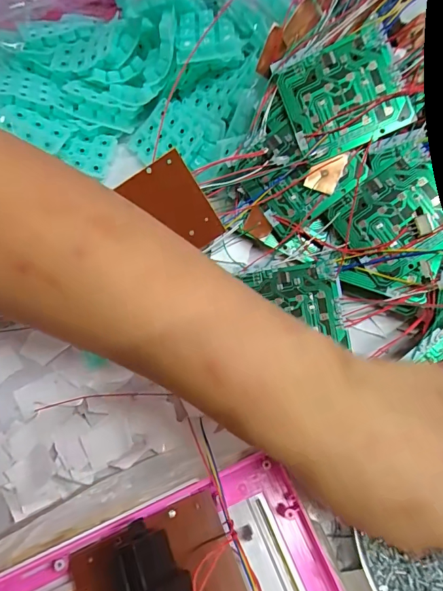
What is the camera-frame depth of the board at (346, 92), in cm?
25.9
